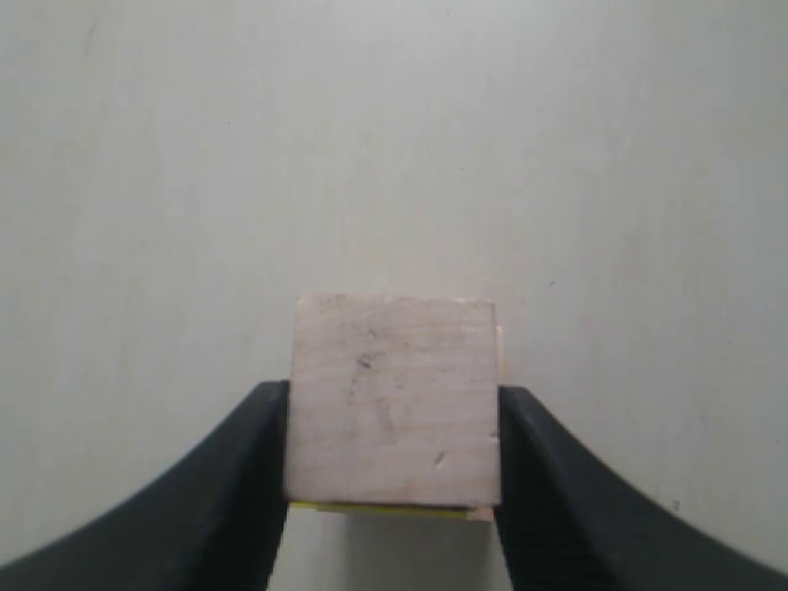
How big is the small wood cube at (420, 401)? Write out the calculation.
Real size ~ 4.0 cm
Edge pixels: (290, 397), (497, 404)
Apparent size = sqrt((497 - 290)**2 + (404 - 397)**2) = 207 px
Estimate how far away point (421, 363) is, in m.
0.119
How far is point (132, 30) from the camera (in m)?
0.439
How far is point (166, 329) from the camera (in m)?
0.370
